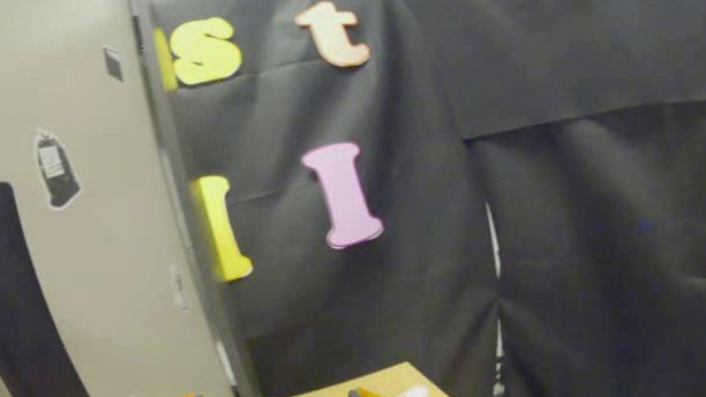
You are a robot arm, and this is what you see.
Measured from the camera, the farther of the point at (526, 104) and the point at (273, 9) is the point at (273, 9).
The distance between the lens and the point at (267, 62) is 998 millimeters.
In camera coordinates, the point at (342, 313) has a depth of 993 millimeters.
The point at (443, 145) is at a depth of 1102 millimeters.
From the point at (267, 62) to the point at (313, 29) it is 206 millimeters.
The distance from the point at (443, 145) to the point at (273, 9) is 709 millimeters.
The camera is separated from the point at (343, 72) by 1059 millimeters.
The real-world distance between the point at (343, 72) and the point at (526, 104) is approximately 530 millimeters.
